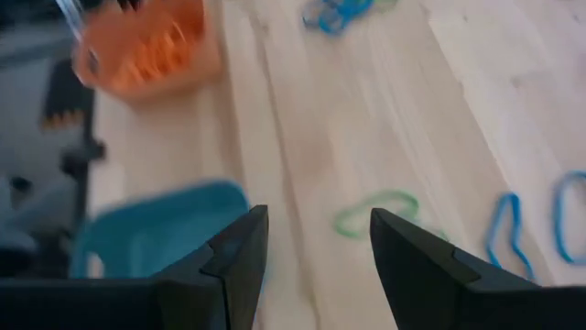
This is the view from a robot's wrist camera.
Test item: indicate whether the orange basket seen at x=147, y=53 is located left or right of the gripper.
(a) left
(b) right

(a)

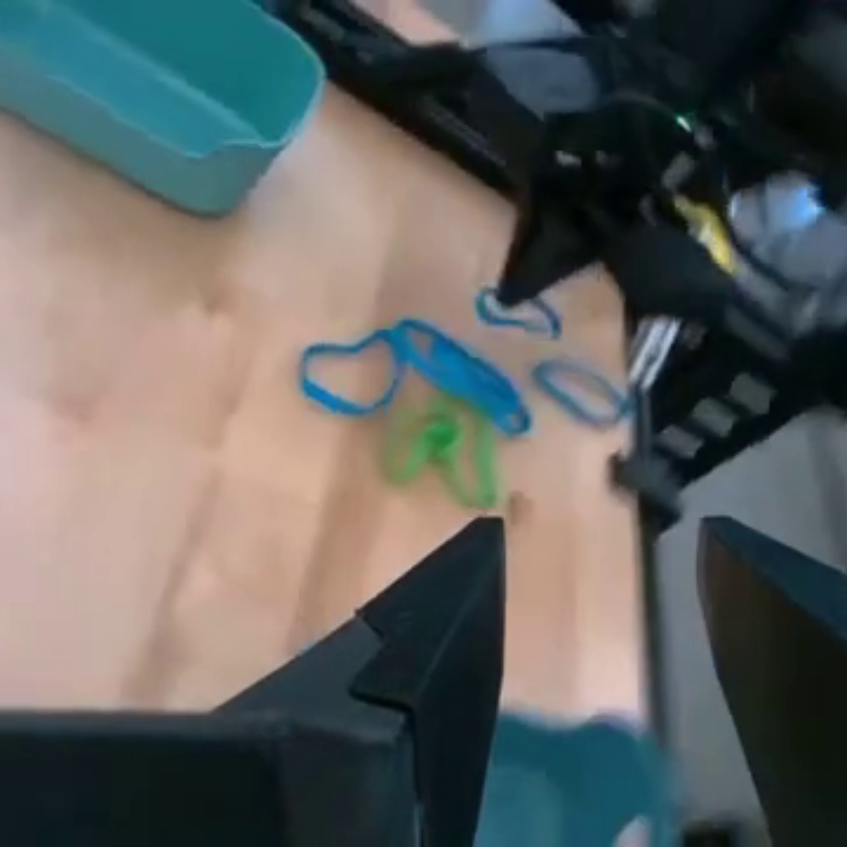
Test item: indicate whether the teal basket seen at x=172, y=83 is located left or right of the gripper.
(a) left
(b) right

(a)

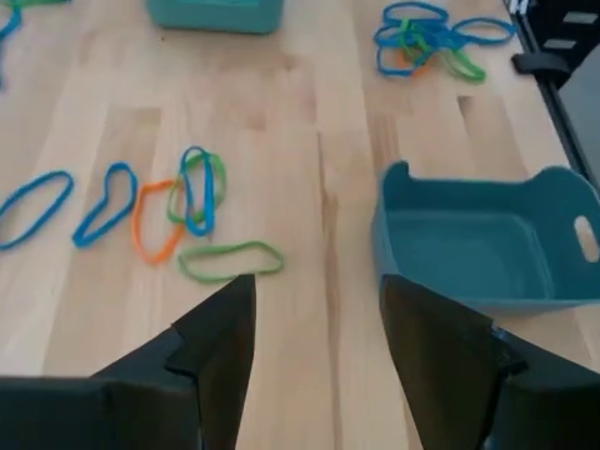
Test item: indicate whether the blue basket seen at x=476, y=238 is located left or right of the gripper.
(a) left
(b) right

(b)

